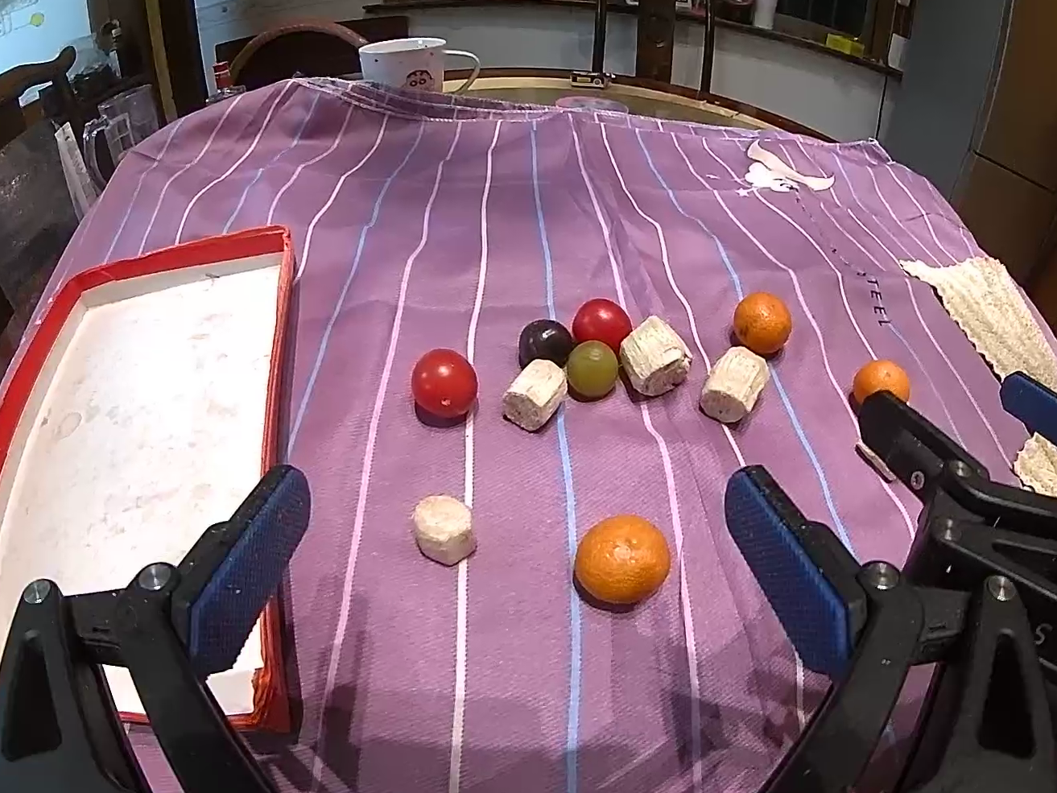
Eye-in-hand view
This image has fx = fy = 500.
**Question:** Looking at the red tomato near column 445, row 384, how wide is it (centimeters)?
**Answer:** Something like 3.0 cm.

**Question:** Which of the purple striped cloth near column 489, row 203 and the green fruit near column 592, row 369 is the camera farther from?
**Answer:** It's the purple striped cloth.

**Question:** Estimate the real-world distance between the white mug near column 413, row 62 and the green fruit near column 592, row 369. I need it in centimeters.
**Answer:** My estimate is 42.1 cm.

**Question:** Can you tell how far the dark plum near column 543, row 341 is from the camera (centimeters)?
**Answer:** Close to 24.6 cm.

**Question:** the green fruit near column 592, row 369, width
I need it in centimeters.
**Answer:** I'd say 2.5 cm.

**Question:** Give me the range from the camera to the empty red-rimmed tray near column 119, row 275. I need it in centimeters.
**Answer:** Somewhere near 28.1 cm.

